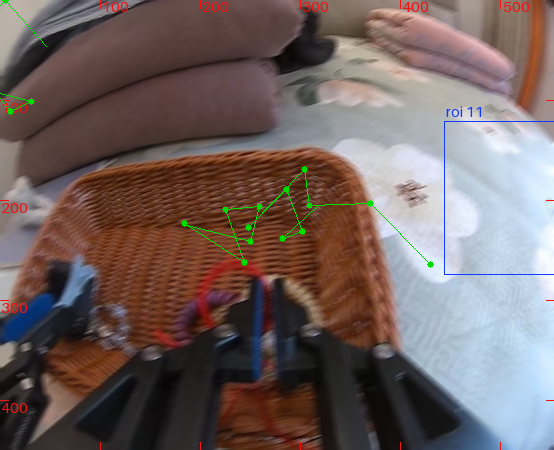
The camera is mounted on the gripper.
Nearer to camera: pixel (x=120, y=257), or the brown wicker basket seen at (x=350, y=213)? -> the brown wicker basket seen at (x=350, y=213)
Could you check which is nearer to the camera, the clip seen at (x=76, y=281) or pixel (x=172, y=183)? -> the clip seen at (x=76, y=281)
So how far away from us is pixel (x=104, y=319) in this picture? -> around 14.5 cm
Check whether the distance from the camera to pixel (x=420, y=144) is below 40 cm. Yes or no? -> yes
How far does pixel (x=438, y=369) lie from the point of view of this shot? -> around 12.1 cm
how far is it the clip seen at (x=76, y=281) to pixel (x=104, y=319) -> around 4.1 cm
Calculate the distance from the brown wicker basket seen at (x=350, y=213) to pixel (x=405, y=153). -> around 20.0 cm
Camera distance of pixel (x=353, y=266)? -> around 12.6 cm
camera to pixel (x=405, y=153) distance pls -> around 27.4 cm
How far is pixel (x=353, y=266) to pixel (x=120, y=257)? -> around 19.5 cm
